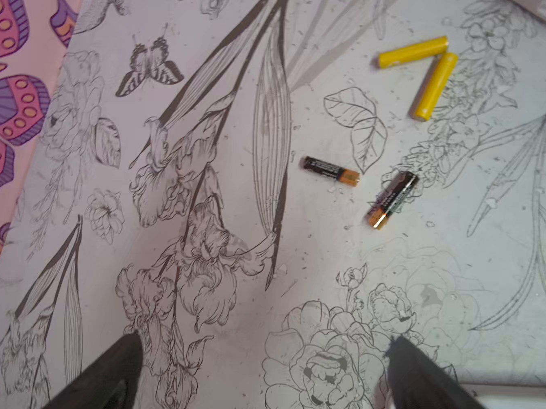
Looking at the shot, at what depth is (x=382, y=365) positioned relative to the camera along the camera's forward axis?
200mm

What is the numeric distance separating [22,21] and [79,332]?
0.37 metres

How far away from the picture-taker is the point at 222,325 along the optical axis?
24.6 centimetres

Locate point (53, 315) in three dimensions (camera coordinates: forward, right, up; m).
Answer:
(0.330, -0.270, -0.127)

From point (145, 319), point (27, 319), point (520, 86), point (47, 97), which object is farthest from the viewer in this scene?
point (47, 97)

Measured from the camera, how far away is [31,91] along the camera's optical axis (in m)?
0.36

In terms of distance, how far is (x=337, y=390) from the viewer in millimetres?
209

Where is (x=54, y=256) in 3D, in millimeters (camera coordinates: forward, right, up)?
(336, -275, -61)

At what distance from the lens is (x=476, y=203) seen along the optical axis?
0.18 meters

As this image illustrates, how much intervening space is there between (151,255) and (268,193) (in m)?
0.14

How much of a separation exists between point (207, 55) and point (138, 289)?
9.21 inches

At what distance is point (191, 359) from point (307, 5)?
0.31 metres

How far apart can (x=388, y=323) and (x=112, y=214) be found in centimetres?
28.9

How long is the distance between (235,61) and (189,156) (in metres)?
0.10

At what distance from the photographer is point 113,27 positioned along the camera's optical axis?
1.042 feet

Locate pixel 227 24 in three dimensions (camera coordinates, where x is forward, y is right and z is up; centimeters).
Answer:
(26.0, -4.5, 16.3)

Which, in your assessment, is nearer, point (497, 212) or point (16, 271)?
point (497, 212)

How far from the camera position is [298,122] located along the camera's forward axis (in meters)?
0.23

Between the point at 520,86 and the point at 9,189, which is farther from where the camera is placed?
the point at 9,189

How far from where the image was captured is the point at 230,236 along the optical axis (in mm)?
248

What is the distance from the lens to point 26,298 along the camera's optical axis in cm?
35.1

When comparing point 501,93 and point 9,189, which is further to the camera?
point 9,189

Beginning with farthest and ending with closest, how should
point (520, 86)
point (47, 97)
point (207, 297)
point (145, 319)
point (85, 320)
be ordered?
point (47, 97) → point (85, 320) → point (145, 319) → point (207, 297) → point (520, 86)
